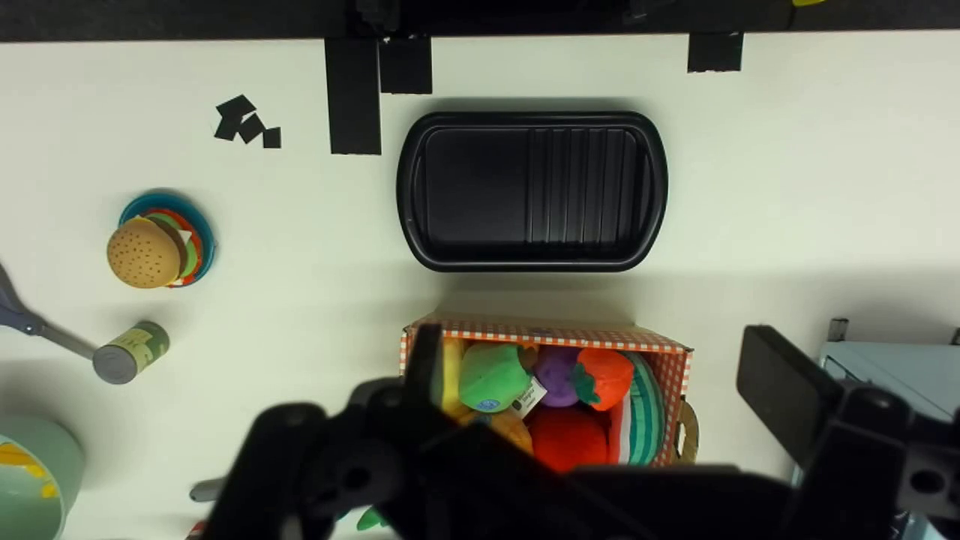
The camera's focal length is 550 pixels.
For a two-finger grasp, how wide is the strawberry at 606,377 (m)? 0.050m
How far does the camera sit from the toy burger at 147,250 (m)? 0.512m
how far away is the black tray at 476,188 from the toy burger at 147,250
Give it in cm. 31.4cm
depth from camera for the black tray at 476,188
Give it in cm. 54.3cm
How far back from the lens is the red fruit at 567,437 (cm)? 52.1cm
